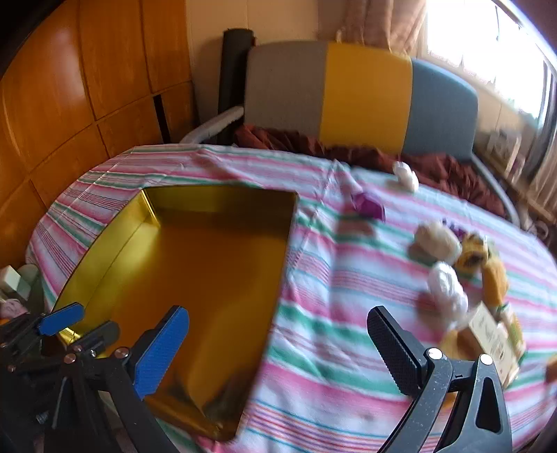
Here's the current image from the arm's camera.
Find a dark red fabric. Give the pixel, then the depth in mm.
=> column 348, row 149, 443 mm
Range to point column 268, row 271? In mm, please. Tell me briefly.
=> 253 mm or so.
